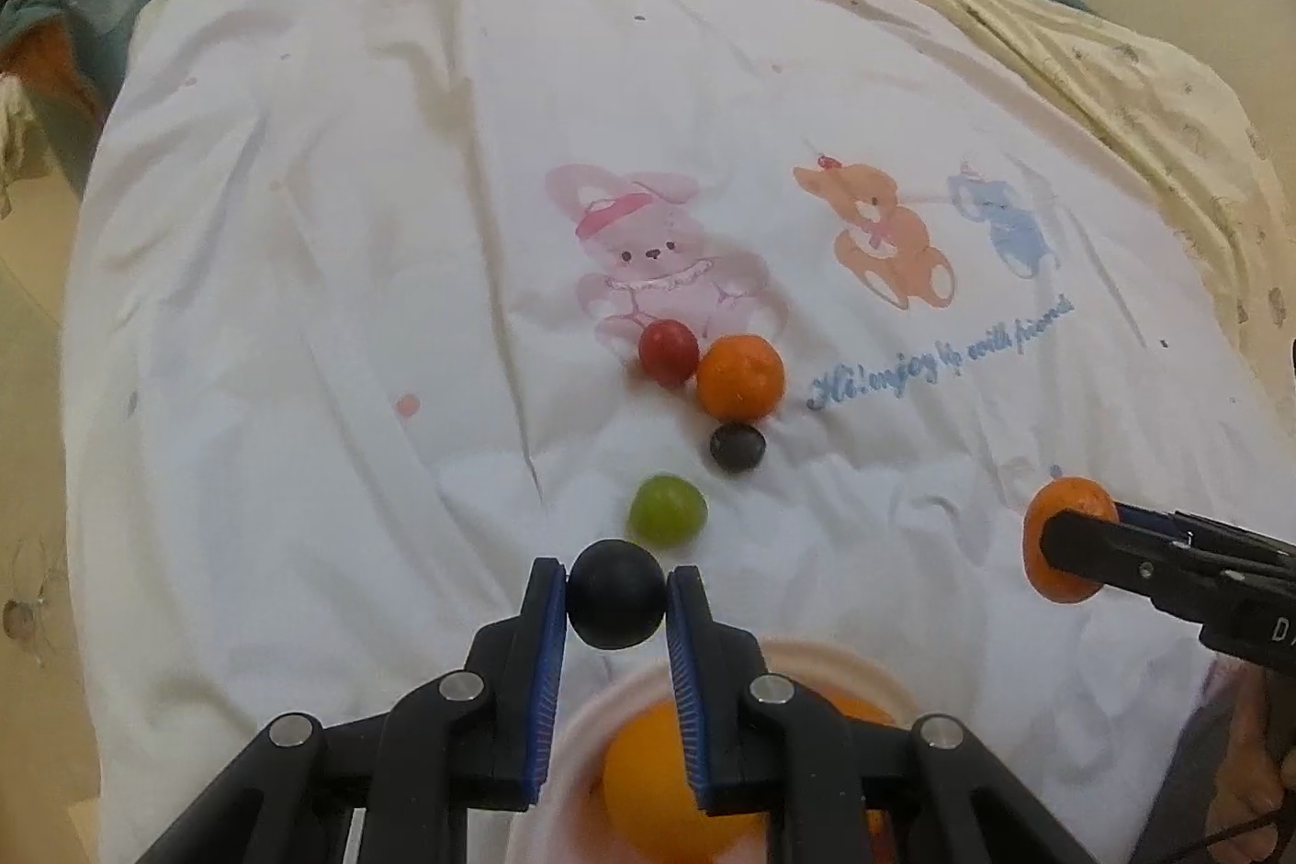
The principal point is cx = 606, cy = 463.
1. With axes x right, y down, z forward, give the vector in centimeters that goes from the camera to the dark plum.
(0.0, 3.4, 11.9)
